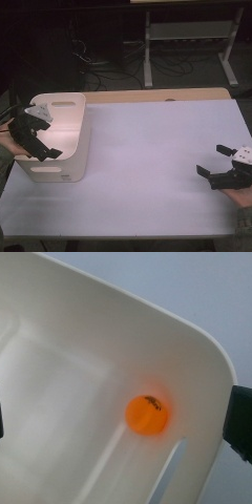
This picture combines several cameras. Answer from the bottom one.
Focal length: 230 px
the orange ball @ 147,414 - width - 0.045m
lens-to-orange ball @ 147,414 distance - 0.232m
